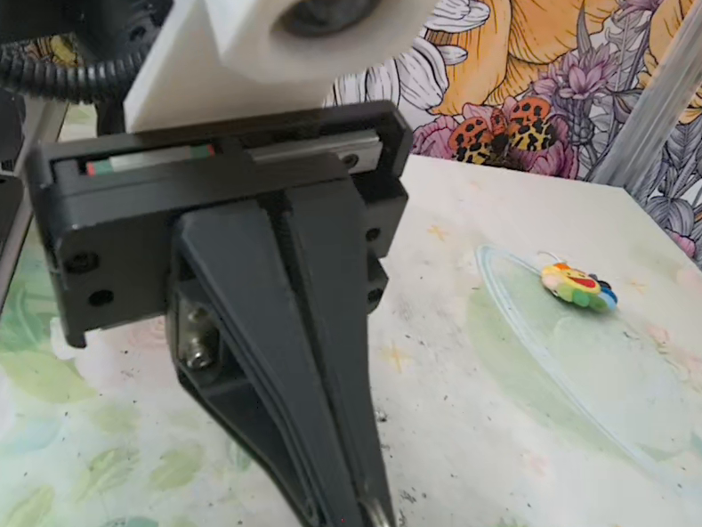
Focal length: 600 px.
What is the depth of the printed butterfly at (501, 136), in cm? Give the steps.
Actual size ≈ 13.4 cm
Opposite edges: (454, 152), (549, 121)
Size in the image = √((549 - 454)² + (152 - 121)²) = 100 px
Depth = focal length × actual size / size in the image = 600 × 13.4 / 100 = 80.4 cm
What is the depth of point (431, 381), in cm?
44.3
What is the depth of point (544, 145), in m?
0.822
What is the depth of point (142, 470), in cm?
33.3
